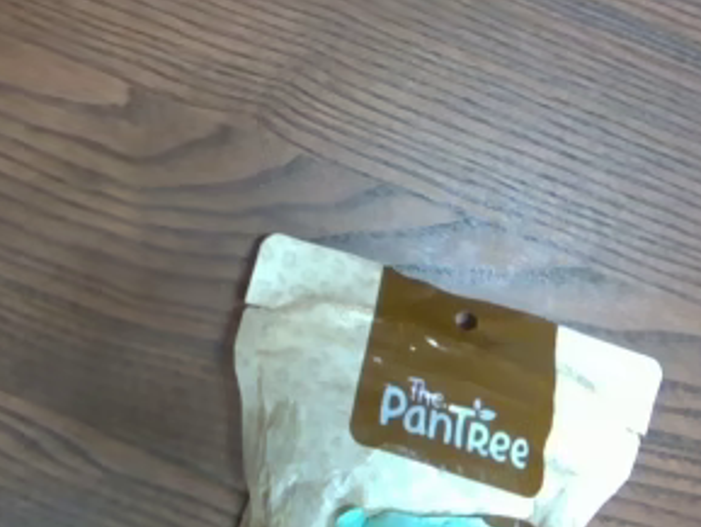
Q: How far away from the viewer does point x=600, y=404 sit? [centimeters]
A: The camera is 28.9cm from point x=600, y=404.
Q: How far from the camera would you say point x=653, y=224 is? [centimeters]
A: Point x=653, y=224 sits about 30.3cm away.
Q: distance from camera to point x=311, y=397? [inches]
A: Close to 10.0in.
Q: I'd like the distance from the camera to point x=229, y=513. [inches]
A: It's about 11.2in away.
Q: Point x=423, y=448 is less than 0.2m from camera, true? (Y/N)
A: N
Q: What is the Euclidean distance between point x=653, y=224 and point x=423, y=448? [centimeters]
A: Estimated: 12.4cm.
